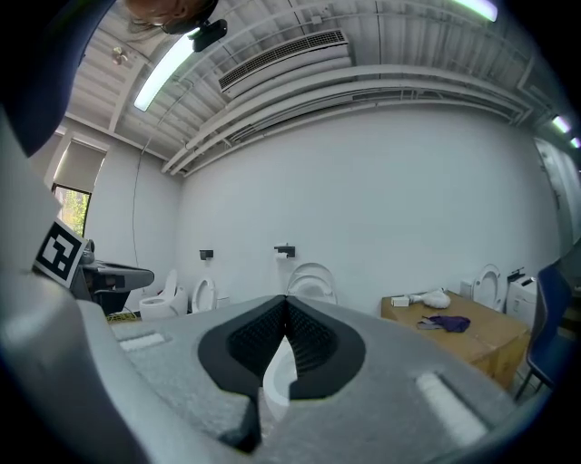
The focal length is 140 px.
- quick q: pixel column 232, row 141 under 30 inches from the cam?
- no
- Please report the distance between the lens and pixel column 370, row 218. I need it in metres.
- It's about 1.012 metres away.
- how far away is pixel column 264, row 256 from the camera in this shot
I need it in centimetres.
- Its depth is about 133.7 centimetres.
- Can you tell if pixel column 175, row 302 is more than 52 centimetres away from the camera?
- yes
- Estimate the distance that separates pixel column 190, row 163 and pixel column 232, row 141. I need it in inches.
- Straight line: 48.0 inches.
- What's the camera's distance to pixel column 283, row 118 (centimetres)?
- Approximately 133.7 centimetres.
